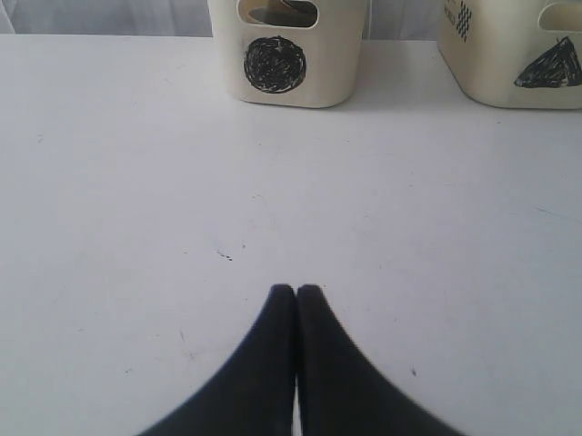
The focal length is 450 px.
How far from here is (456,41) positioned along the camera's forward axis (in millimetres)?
555

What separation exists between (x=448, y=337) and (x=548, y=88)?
323mm

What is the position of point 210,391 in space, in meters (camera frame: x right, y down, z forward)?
(-0.012, 0.030, 0.071)

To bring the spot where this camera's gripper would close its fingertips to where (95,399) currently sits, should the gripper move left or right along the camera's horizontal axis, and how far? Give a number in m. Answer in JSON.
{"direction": "left", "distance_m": 0.105}

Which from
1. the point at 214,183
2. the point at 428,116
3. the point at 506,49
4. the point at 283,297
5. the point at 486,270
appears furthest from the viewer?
the point at 428,116

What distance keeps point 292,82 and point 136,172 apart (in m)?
0.186

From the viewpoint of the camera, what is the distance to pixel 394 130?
0.477 m

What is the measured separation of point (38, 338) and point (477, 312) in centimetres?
27.4

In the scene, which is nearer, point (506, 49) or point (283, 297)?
point (283, 297)

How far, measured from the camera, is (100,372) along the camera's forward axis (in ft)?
0.837

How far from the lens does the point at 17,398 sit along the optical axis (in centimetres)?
24.3

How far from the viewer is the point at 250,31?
44.0cm

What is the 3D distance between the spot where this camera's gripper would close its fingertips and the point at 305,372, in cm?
3.8

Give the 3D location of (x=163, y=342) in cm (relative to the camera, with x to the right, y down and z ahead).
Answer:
(-7.6, 8.7, 27.1)

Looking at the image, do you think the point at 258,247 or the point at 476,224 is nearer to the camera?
the point at 258,247

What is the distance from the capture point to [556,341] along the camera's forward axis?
27.8cm

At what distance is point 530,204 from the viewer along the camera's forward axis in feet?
1.262

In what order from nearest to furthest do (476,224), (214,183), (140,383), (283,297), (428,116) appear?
(283,297), (140,383), (476,224), (214,183), (428,116)

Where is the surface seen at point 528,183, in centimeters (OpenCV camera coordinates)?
(21.6, -1.3, 40.8)

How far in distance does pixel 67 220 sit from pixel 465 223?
31.6 cm

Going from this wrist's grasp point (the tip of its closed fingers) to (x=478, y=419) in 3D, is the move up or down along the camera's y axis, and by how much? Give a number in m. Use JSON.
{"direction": "down", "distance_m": 0.085}

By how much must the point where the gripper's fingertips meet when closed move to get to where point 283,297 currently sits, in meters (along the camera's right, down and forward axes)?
(-0.003, -0.007, -0.010)

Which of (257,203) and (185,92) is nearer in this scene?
(257,203)

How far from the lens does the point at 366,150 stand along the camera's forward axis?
446 mm

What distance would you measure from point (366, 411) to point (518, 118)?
0.510 metres

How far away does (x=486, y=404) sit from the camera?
245 millimetres

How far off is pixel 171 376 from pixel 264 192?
0.582 feet
